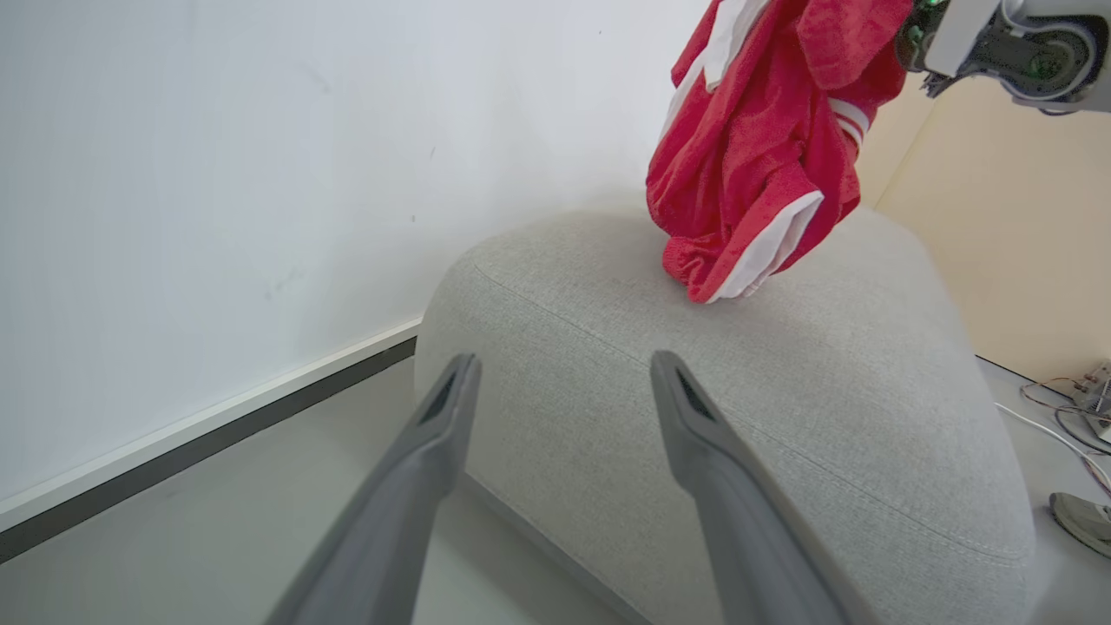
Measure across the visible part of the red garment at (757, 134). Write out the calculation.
Physical size ≈ 13.1 cm
Edges: (681, 106), (854, 170)
Size in pixels = sqrt((854 - 681)^2 + (170 - 106)^2) = 184 px
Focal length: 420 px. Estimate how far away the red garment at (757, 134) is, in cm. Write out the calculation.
Distance = focal length * physical size / size in pixels = 420 * 13.1 / 184 = 29.9 cm
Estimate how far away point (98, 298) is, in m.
0.361
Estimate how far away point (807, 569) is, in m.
0.055
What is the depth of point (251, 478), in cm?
51.6
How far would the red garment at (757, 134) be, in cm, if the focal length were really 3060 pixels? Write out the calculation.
Distance = focal length * physical size / size in pixels = 3060 * 13.1 / 184 = 217.9 cm
